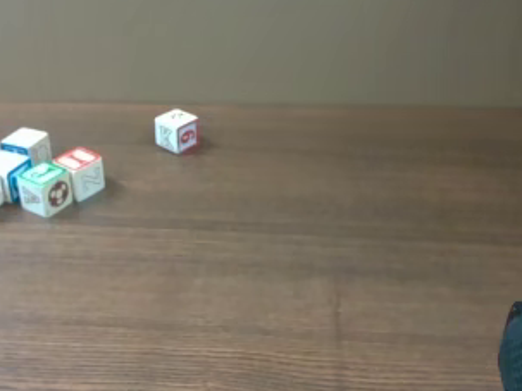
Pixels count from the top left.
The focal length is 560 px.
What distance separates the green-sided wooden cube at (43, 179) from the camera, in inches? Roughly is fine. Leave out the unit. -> 17
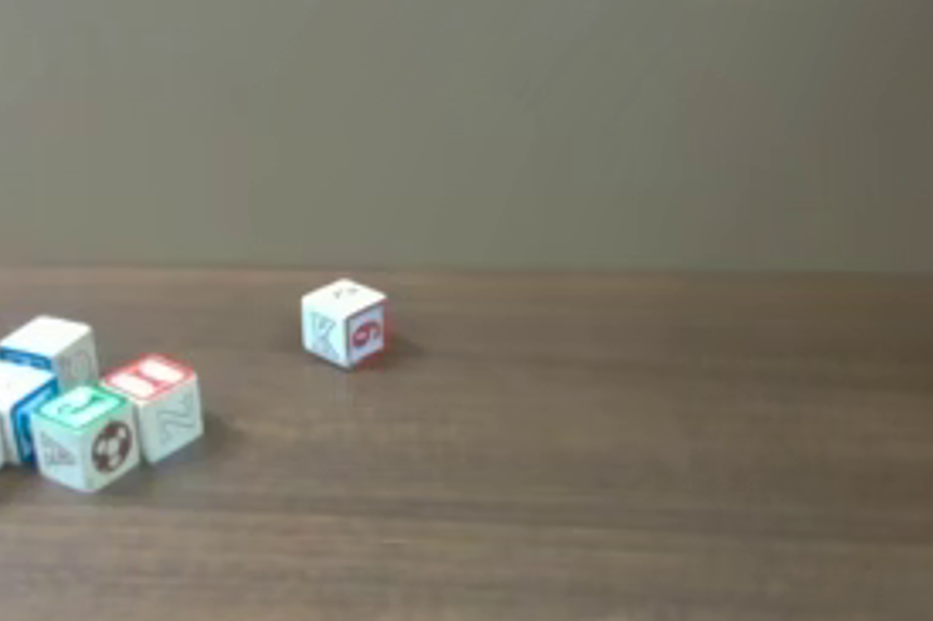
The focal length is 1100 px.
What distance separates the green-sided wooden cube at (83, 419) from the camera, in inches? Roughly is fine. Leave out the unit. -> 17
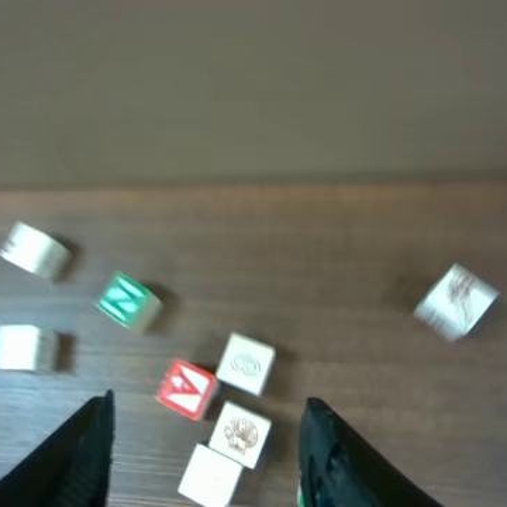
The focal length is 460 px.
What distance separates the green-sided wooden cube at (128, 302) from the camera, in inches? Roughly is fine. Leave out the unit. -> 13
